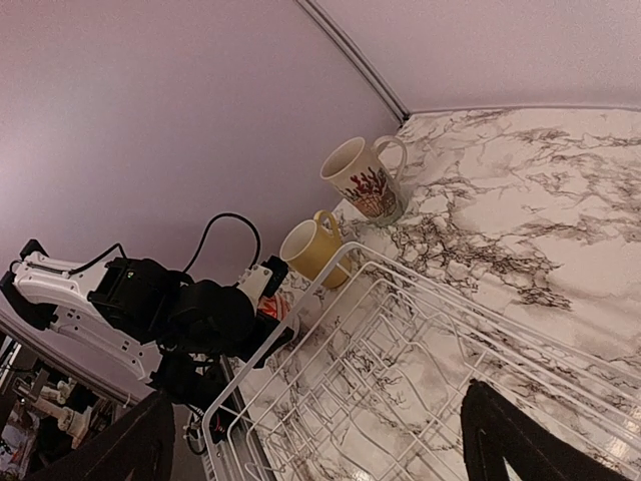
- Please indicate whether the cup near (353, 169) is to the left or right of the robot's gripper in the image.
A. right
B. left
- A
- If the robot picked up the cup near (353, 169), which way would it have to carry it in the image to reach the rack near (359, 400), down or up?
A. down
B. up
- A
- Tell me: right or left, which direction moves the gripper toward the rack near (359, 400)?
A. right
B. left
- A
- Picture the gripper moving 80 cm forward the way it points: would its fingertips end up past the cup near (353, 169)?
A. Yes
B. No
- A
